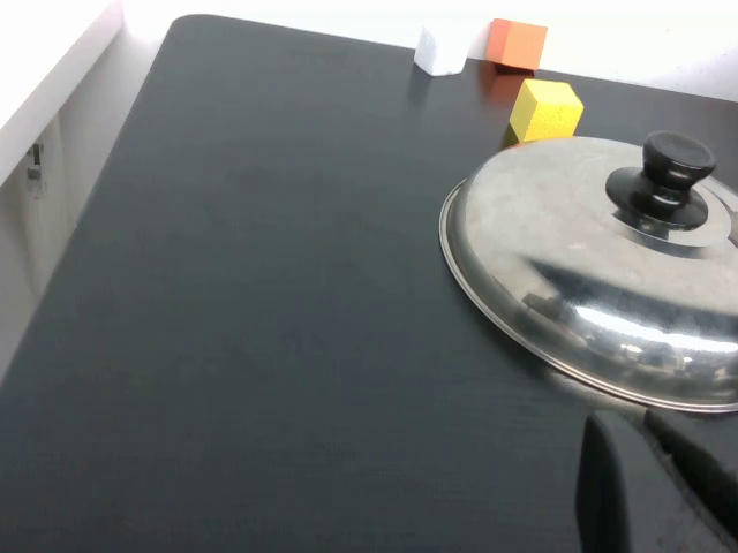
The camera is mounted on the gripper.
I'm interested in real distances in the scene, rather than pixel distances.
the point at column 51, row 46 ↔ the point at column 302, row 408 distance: 14 in.
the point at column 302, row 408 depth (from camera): 11 in.
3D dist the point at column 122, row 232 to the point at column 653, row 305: 10 in.
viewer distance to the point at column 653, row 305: 13 in.
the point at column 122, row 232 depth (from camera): 14 in.
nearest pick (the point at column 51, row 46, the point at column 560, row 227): The point at column 560, row 227.
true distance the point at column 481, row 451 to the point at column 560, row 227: 5 in.
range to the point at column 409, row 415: 11 in.
